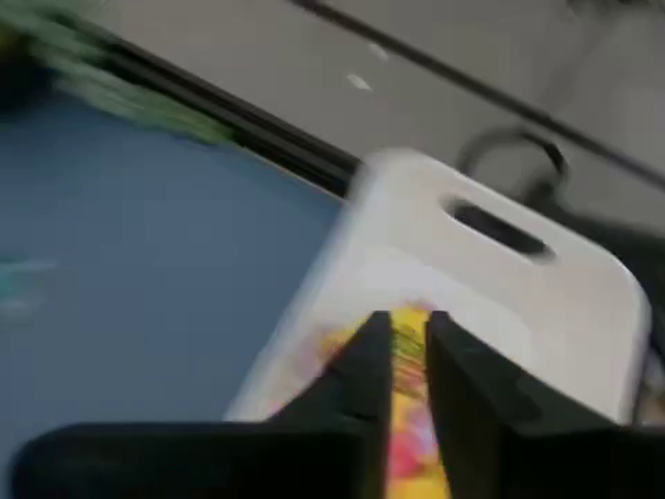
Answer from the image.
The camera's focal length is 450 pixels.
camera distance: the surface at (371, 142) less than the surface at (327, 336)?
no
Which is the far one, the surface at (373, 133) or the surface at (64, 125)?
the surface at (373, 133)
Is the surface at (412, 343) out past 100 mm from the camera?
yes
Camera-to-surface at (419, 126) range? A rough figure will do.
1170 mm
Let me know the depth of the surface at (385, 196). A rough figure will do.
214 mm
